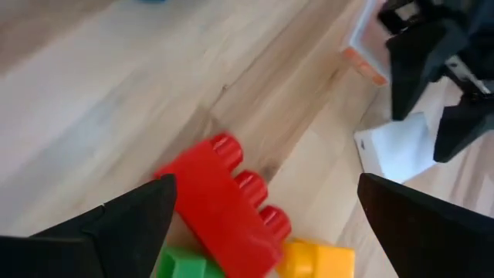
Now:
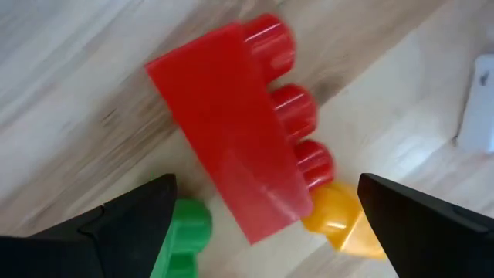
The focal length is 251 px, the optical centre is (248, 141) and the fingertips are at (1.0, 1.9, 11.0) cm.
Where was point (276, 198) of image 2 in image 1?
[255, 249]
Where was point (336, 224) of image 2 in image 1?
[305, 268]
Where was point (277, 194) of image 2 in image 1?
[254, 246]
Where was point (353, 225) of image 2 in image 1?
[317, 268]
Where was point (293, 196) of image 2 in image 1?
[266, 246]
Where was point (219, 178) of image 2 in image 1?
[209, 242]
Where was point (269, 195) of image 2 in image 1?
[249, 248]
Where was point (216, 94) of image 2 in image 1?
[202, 181]
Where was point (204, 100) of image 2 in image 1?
[195, 186]
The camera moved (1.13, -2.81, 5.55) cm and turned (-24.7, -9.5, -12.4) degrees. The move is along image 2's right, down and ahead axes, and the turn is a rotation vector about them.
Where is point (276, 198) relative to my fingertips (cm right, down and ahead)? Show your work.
Same point in image 1: (255, 249)
Lens distortion: small
With the camera's turn undone = (255, 249) rotated by (24.7, 9.5, 12.4) degrees = (285, 139)
Shift in y = 139 - 198 = -59 px
Pixels from centre = 139 - 141 = -2 px
Depth = (focal length · move down - pixels from centre · move ahead) / shift = (251 · (-2.81) - (-2) · 5.55) / (-59) = (-705.31 - (-11.1)) / (-59) = -694.21 / (-59) = 11.8 cm
Right of the camera = (x - centre x) · depth / focal length = (276 - 248) · 11.8 / 251 = 1.3 cm
Down from the camera = (y - centre y) · depth / focal length = (198 - 141) · 11.8 / 251 = 2.7 cm
Offset = (right, down, depth) - fingertips = (1.3, 2.7, 11.8) - (1.0, 1.9, 11.0) = (0.3, 0.8, 0.8) cm
Between the fingers? maybe
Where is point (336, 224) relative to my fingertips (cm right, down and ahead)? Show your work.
Same point in image 1: (305, 268)
Lens distortion: small
With the camera's turn undone = (305, 268) rotated by (24.7, 9.5, 12.4) degrees = (326, 166)
Shift in y = 166 - 224 = -58 px
Pixels from centre = 166 - 141 = 25 px
Depth = (focal length · move down - pixels from centre · move ahead) / shift = (251 · (-2.81) - 25 · 5.55) / (-58) = (-705.31 - 138.75) / (-58) = -844.06 / (-58) = 14.6 cm
Right of the camera = (x - centre x) · depth / focal length = (336 - 248) · 14.6 / 251 = 5.1 cm
Down from the camera = (y - centre y) · depth / focal length = (224 - 141) · 14.6 / 251 = 4.8 cm
Offset = (right, down, depth) - fingertips = (5.1, 4.8, 14.6) - (1.0, 1.9, 11.0) = (4.1, 2.9, 3.6) cm
Between the fingers? no
